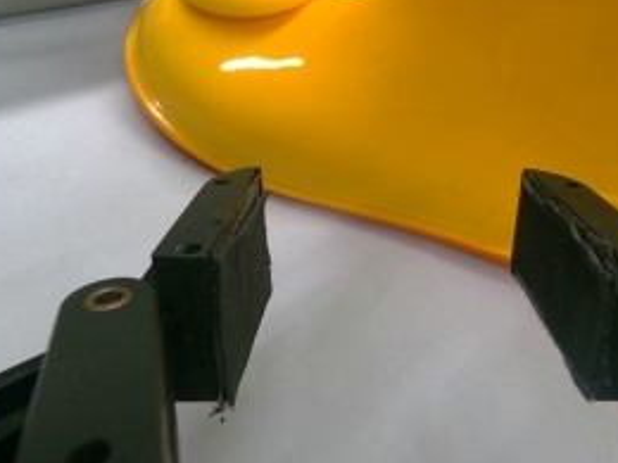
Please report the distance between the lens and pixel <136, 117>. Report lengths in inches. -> ~7.1 inches.
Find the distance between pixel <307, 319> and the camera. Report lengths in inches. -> ~6.0 inches.
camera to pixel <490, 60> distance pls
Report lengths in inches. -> ~5.9 inches.
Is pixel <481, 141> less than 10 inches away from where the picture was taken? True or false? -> True.
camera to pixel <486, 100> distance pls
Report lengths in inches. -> ~6.1 inches.
